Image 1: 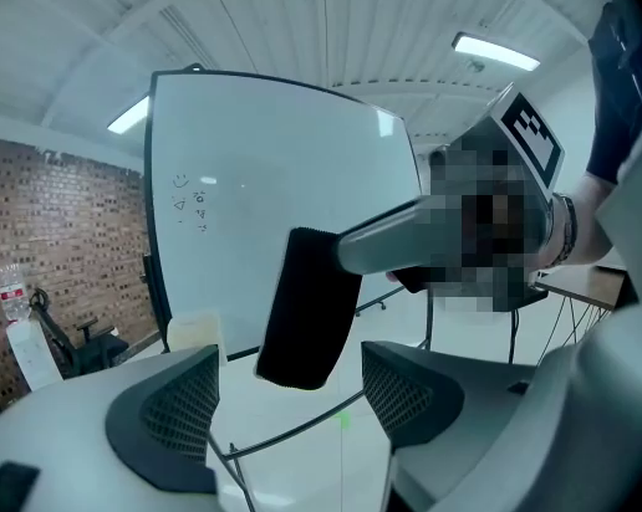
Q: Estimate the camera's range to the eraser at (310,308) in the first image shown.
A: approx. 12.4 cm
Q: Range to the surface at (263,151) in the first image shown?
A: approx. 48.6 cm
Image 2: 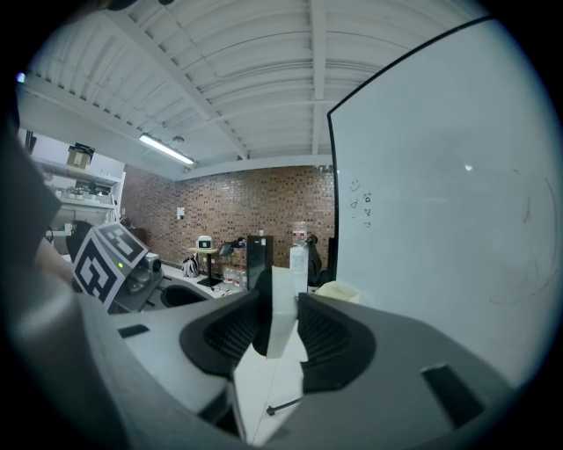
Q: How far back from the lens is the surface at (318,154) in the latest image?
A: approx. 257.3 cm
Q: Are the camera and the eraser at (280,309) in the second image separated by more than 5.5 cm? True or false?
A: true
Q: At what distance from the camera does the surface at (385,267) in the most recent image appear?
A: approx. 29.4 cm
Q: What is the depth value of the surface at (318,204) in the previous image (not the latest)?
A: approx. 59.5 cm
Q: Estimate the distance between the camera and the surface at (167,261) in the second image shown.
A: approx. 306.4 cm
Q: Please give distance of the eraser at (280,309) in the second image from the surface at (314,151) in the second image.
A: approx. 294.5 cm
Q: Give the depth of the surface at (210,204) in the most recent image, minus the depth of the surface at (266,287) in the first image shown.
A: 238.7 cm
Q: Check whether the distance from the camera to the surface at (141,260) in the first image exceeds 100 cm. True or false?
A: true
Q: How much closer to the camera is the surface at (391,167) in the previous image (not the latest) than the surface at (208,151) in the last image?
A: 184.9 cm
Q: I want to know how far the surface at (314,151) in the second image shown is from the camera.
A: approx. 251.2 cm
